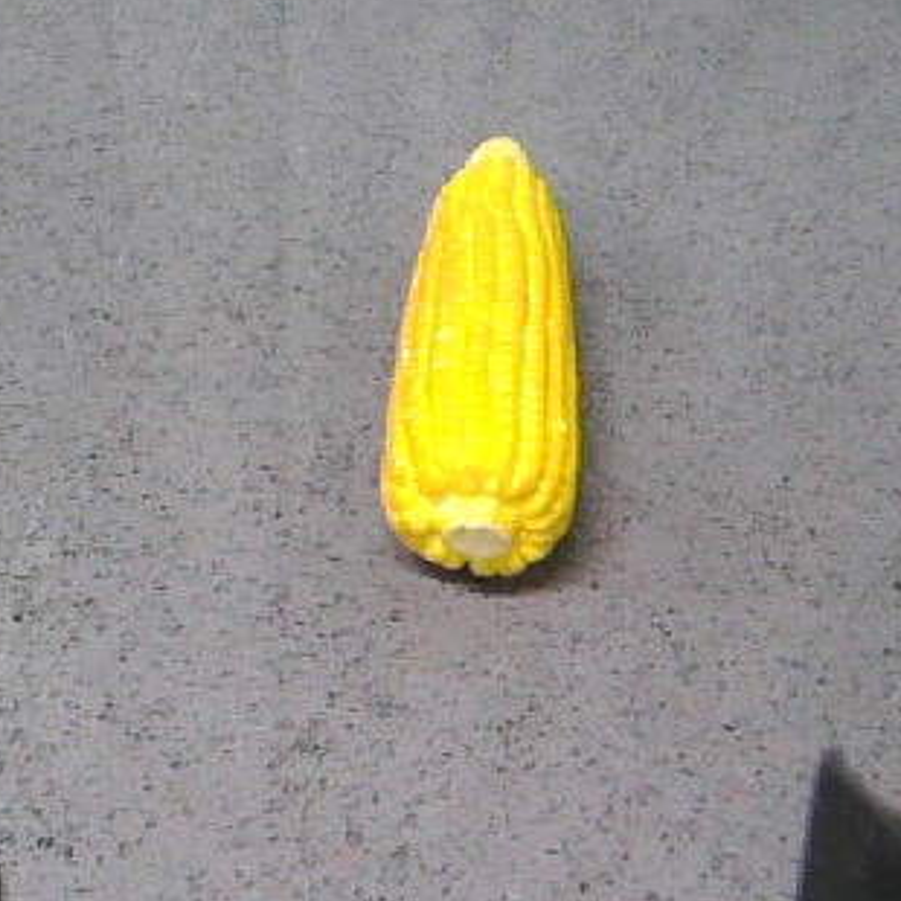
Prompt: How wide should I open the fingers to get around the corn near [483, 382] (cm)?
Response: 4.8 cm wide.

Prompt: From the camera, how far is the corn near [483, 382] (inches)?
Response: Approximately 14.6 in.

